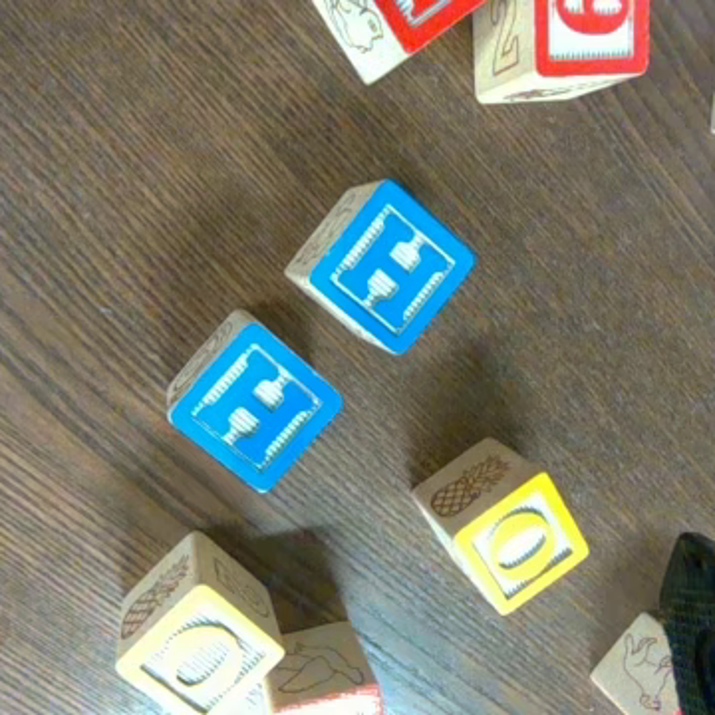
L/R offset to the block at [380, 267] from the tips (metres)?
0.018 m to the right
Left/right offset of the blue-edged cube at [253, 404] with respect to the end effector (metres)?
0.011 m to the left
What depth does the camera see the block at [380, 267] at?
1) 0.148 m
2) 0.500 m
3) 0.222 m
4) 0.334 m
1)
Measured only along the gripper's pointing direction, how far away from the fingertips is the blue-edged cube at [253, 404]?
1) 0.092 m
2) 0.057 m
2)
